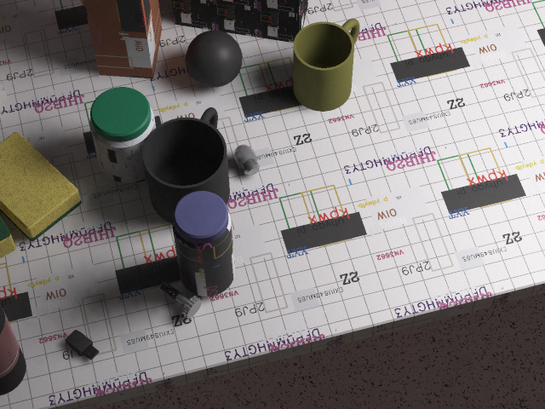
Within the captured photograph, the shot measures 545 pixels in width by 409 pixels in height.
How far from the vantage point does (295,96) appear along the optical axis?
4.957 ft

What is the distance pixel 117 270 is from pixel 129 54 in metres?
0.26

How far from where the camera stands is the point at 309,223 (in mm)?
1424

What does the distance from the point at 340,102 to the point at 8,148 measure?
1.267ft

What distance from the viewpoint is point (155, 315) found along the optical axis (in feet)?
4.49

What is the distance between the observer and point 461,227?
1.42m

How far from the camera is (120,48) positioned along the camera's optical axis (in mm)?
1482

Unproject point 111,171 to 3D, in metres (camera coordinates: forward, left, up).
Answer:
(1.434, 0.180, 0.037)

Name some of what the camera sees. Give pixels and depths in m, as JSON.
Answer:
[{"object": "jar", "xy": [121, 132], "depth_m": 1.371}, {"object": "plug", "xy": [246, 159], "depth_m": 1.446}]

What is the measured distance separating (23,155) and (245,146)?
251 mm

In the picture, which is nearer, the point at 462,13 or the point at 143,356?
the point at 143,356

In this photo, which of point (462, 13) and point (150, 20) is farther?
point (462, 13)

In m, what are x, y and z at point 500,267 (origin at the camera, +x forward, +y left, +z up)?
(1.394, -0.249, -0.068)

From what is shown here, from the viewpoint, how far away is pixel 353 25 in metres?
1.48

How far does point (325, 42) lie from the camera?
1494mm

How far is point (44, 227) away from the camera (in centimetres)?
141.4

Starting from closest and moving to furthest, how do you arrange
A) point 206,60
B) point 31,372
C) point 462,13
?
point 31,372
point 206,60
point 462,13

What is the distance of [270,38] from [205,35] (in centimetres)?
10.5
